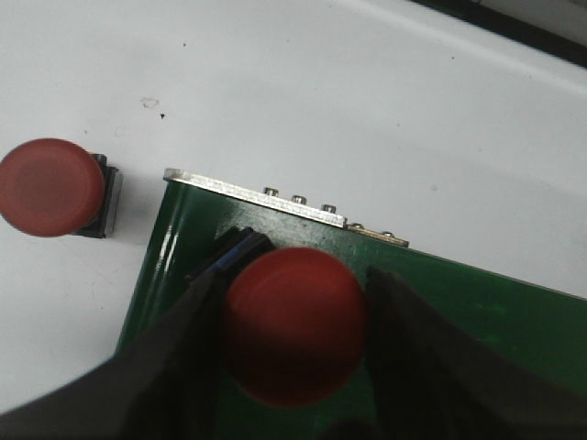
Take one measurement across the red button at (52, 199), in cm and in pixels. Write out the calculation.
True size ~ 3.8 cm
Edge pixels: (52, 138), (52, 236)
Apparent size = 236 - 138 = 98 px
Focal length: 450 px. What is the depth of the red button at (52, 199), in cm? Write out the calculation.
Depth = focal length * true size / apparent size = 450 * 3.8 / 98 = 17.4 cm
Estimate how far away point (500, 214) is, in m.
0.299
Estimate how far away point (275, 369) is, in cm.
11.2
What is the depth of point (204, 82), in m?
0.264
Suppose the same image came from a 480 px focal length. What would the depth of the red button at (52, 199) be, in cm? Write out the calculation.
Depth = focal length * true size / apparent size = 480 * 3.8 / 98 = 18.6 cm
